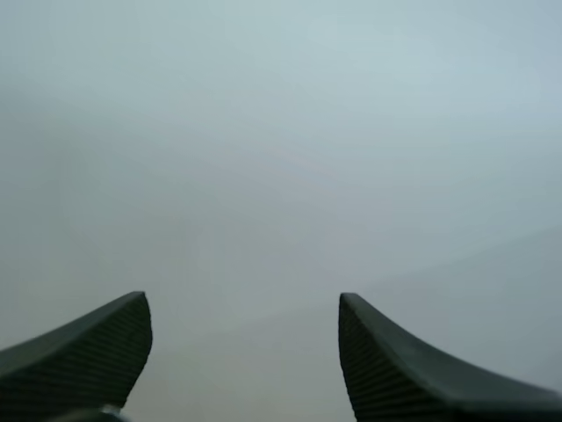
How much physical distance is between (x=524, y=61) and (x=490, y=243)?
0.585 ft

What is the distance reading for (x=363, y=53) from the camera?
0.34 m

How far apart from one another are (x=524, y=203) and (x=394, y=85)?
17.6 cm

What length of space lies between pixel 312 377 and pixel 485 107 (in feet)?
1.15

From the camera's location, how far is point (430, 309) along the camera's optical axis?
36.9 centimetres

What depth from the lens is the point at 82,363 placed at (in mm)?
80

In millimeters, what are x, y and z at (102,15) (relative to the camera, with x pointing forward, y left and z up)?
(352, 189, 208)

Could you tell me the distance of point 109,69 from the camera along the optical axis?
1.172 feet

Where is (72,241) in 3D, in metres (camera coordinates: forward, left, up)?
(0.396, 0.247, -0.031)

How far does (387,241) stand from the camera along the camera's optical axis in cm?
36.0

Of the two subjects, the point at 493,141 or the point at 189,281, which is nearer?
the point at 493,141

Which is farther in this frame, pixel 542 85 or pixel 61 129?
pixel 61 129

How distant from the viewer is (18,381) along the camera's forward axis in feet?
0.21

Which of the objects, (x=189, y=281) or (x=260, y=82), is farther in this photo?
(x=189, y=281)

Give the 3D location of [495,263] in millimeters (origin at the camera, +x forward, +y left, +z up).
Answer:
(351, -221, -51)

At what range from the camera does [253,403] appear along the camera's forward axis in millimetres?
428

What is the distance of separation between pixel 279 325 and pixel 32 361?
347mm

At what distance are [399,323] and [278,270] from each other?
146mm

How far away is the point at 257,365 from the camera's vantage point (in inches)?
16.21

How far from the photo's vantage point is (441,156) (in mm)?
341

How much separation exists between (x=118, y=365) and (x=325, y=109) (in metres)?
0.30
